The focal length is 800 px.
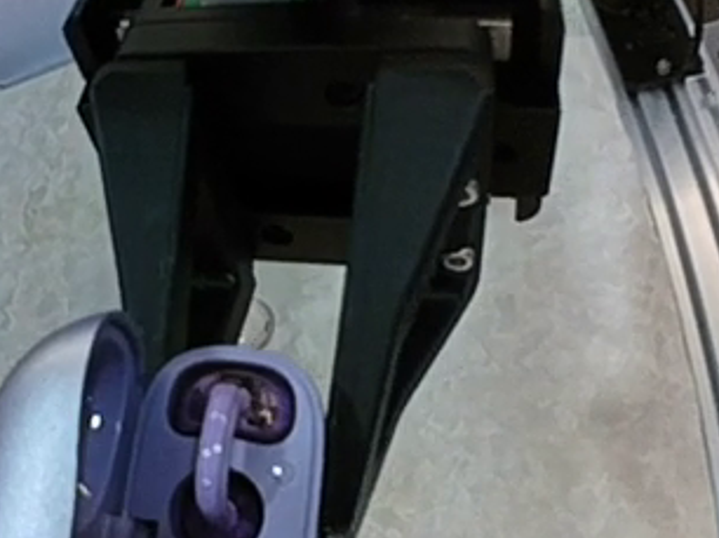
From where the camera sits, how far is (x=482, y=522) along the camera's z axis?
50.7cm

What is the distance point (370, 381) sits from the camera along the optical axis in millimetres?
123

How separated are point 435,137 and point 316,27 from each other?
1.21 inches

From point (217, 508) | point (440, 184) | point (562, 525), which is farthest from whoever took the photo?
point (562, 525)

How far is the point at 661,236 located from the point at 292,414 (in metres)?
0.501

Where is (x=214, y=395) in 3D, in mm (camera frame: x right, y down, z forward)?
(-20, 18, 109)

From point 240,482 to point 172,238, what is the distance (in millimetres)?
44

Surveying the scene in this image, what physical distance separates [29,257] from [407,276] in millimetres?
702

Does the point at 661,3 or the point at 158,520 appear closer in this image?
the point at 158,520

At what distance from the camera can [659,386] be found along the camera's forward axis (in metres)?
0.510

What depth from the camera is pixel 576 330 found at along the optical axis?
547 mm

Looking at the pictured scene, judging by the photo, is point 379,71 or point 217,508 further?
point 379,71

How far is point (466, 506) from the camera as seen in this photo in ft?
1.690

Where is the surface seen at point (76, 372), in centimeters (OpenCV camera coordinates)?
(-3.6, 1.3, 9.6)

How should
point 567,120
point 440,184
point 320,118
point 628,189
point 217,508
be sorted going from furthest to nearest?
point 567,120 > point 628,189 > point 320,118 > point 440,184 > point 217,508

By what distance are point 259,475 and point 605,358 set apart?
0.462 metres

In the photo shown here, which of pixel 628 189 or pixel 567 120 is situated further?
pixel 567 120

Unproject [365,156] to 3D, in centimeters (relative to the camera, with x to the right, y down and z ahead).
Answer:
(0.1, -1.8, 12.9)

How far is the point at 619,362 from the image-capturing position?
20.76 inches

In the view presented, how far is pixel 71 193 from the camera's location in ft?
2.507

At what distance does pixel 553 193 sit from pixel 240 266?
1.522ft

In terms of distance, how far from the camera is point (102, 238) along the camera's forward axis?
2.374ft

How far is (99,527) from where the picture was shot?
0.099 meters
